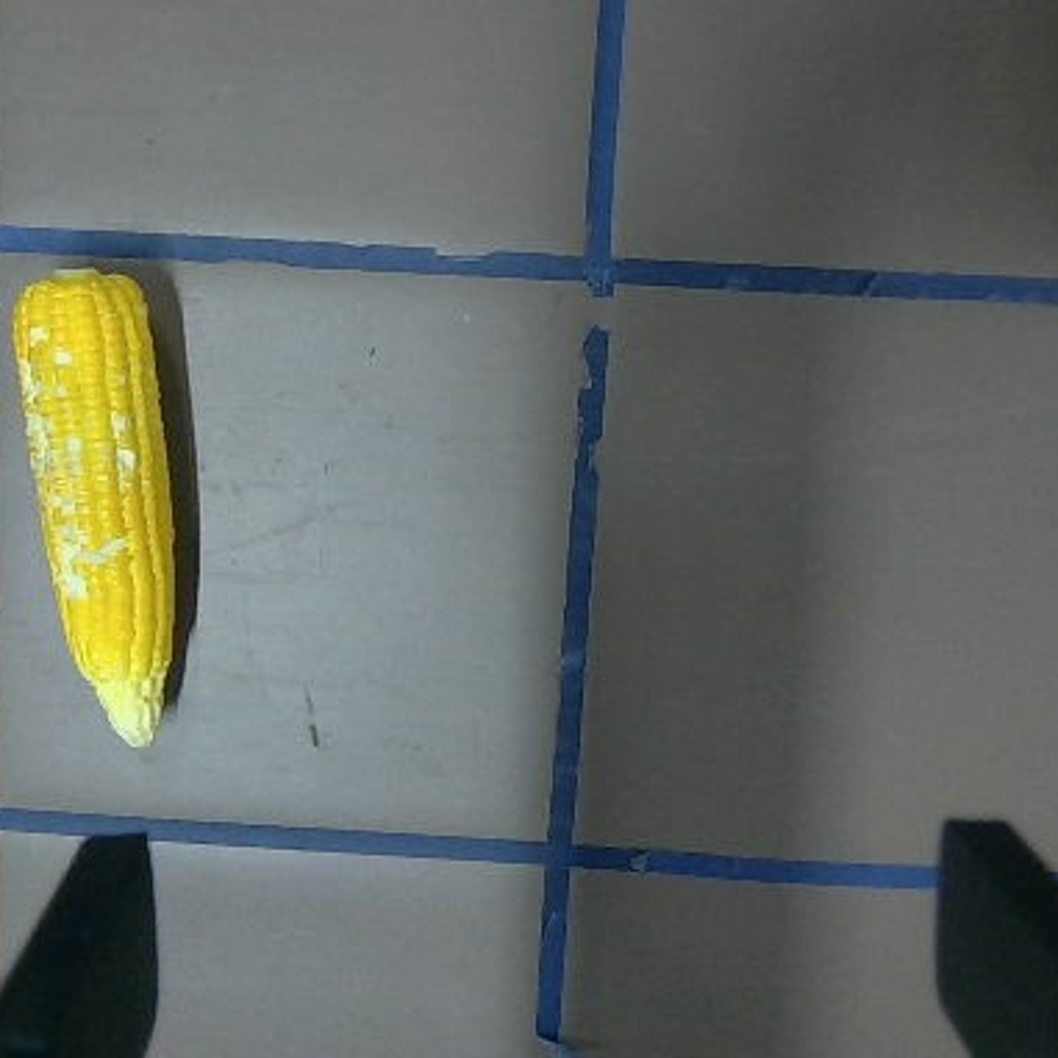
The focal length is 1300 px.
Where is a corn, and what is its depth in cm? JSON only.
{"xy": [84, 356], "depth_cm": 46.1}
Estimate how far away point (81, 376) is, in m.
0.46
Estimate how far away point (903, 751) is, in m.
0.51
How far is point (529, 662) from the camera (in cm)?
51.2
